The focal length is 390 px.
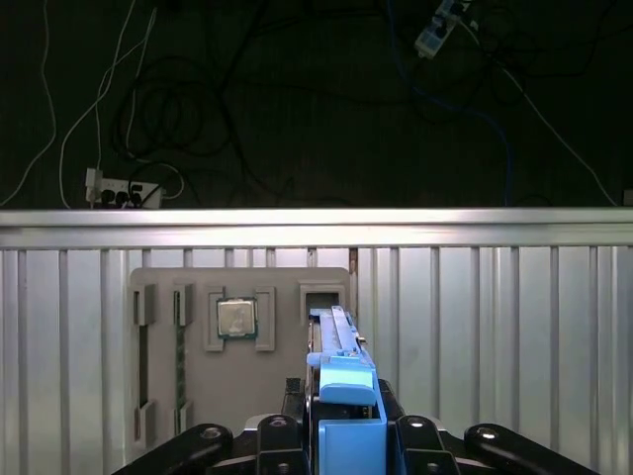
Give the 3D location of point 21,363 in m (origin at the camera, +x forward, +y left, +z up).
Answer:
(0.372, 0.284, -0.116)

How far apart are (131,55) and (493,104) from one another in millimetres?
1143

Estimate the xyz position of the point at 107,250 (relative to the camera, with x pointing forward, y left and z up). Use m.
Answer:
(0.376, 0.203, -0.008)

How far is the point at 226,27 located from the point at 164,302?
1116mm

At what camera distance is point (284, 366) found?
36.7 cm

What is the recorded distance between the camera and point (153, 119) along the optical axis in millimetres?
1200

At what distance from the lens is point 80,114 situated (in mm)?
1197

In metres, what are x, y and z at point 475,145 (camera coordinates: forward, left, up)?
(1.231, -0.502, 0.306)

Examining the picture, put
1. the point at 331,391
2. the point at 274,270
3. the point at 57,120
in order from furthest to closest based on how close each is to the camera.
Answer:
the point at 57,120 > the point at 274,270 > the point at 331,391

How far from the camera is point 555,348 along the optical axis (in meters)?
0.39

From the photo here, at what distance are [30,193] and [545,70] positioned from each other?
1658 mm

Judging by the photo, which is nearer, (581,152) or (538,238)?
(538,238)

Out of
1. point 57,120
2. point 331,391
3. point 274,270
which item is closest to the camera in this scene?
point 331,391

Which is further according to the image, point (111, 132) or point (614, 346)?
point (111, 132)

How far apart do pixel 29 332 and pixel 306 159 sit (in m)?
0.94

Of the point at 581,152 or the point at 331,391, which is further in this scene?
the point at 581,152

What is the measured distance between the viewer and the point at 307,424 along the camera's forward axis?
0.424 feet

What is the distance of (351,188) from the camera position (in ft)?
3.99

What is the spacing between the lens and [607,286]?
1.268 ft

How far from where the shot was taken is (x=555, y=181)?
124.2 cm

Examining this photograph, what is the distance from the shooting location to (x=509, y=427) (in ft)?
1.26

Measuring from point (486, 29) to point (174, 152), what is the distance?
1.05 metres

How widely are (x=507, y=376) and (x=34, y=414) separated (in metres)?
0.46
